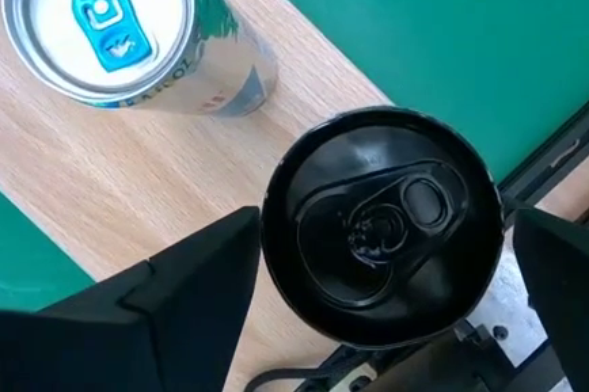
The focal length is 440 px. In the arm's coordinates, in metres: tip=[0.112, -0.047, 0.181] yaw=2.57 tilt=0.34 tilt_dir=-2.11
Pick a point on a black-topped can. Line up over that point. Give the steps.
Black-topped can: at (383, 224)
Going straight down, the gripper lands at: (393, 226)
Gap right in the image ≈ -0.003 m
Gap up in the image ≈ 0.001 m
Image right, in the arm's axes = (cos(yaw), sin(yaw)) = (cos(2.57), sin(2.57)) = (-0.841, 0.541)
Image up, in the arm's axes = (-sin(yaw), cos(yaw)) = (-0.541, -0.841)
Move = gap right * image right + gap up * image up = -0.003 * (-0.841, 0.541) + 0.001 * (-0.541, -0.841) = (0.002, -0.002) m
New position = tip + move = (0.112, -0.047) + (0.002, -0.002) = (0.114, -0.049) m
Distance to move = sqrt(0.002^2 + (-0.002)^2) = 0.003 m
Already lined up (within 0.02 m)? 0.003 < 0.02, so yes
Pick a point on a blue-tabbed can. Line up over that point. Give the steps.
Blue-tabbed can: at (101, 6)
Going straight down, the gripper lands at: (393, 226)
Gap right in the image ≈ -0.079 m
Gap up in the image ≈ 0.058 m
Image right, in the arm's axes = (cos(yaw), sin(yaw)) = (cos(2.57), sin(2.57)) = (-0.841, 0.541)
Image up, in the arm's axes = (-sin(yaw), cos(yaw)) = (-0.541, -0.841)
Move = gap right * image right + gap up * image up = -0.079 * (-0.841, 0.541) + 0.058 * (-0.541, -0.841) = (0.035, -0.092) m
New position = tip + move = (0.112, -0.047) + (0.035, -0.092) = (0.147, -0.139) m
Distance to move = sqrt(0.035^2 + (-0.092)^2) = 0.098 m
Already lined up (within 0.02 m)? 0.098 >= 0.02, so no
